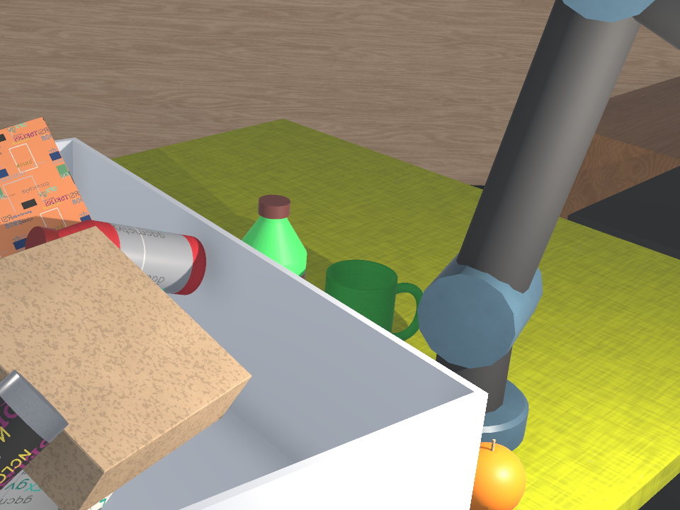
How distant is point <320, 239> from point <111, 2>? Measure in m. 2.41 metres.
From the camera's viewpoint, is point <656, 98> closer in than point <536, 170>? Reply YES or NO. NO.
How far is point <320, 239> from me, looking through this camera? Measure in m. 1.38 metres.
